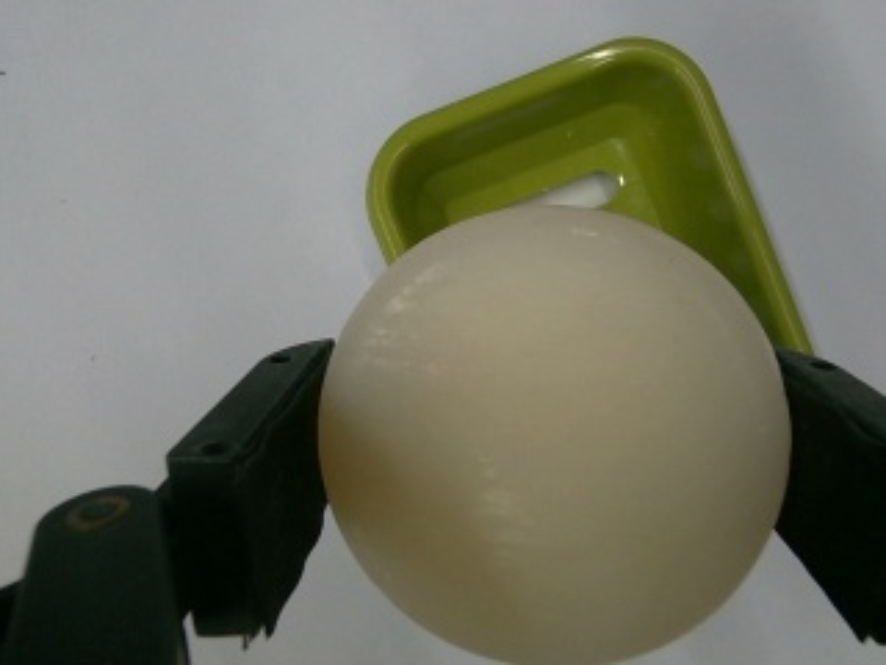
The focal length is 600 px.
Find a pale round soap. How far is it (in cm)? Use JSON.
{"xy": [557, 436], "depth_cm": 7.6}
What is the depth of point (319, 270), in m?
0.19
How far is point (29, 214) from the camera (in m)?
0.20
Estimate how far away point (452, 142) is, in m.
0.16
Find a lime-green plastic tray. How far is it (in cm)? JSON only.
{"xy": [610, 114], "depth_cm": 17.2}
